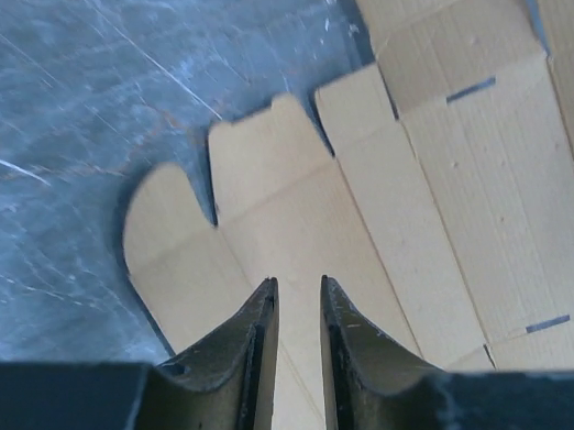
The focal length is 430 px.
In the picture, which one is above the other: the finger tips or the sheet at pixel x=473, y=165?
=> In the picture, the sheet at pixel x=473, y=165 is above the finger tips.
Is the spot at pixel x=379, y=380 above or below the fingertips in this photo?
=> In the photo, the spot at pixel x=379, y=380 is below the fingertips.
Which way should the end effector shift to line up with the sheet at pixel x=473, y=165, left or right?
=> Right, I think.
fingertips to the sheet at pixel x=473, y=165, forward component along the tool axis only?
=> Around 13.0 centimeters forward.
